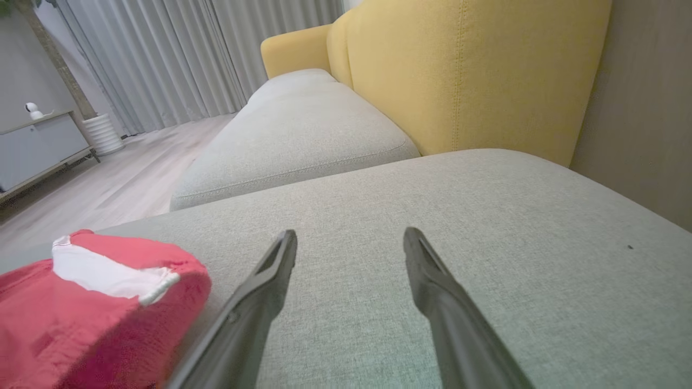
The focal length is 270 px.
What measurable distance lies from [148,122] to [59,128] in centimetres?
130.6

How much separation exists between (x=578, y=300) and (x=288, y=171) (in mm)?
496

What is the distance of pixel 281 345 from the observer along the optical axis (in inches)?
6.60

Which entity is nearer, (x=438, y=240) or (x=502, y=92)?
(x=438, y=240)

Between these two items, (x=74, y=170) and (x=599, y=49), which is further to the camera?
(x=74, y=170)

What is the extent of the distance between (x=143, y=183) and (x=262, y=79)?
2.147 metres

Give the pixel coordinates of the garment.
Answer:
(92, 313)

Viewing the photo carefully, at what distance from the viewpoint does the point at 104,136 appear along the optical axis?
2.547 metres

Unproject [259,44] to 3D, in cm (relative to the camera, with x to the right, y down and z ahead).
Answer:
(-100.8, -197.9, 302.8)

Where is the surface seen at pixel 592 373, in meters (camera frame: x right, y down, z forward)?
(0.130, 0.083, 0.133)

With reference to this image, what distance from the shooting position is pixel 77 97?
8.039ft

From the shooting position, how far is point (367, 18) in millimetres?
860

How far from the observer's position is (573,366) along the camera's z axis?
0.137 meters

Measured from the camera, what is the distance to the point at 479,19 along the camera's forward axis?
40.3 cm

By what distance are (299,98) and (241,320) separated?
3.554 feet

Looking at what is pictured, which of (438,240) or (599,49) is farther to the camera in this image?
(599,49)

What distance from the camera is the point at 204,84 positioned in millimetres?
3138

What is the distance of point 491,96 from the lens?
464 millimetres
